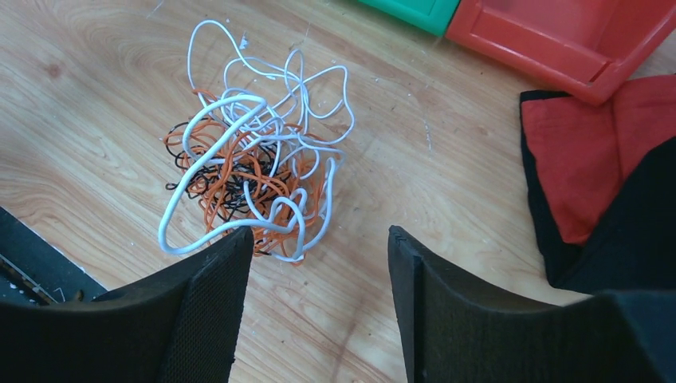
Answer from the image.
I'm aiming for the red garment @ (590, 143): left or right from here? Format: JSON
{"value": "right"}
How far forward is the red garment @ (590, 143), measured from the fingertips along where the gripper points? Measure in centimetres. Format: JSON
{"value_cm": 10.4}
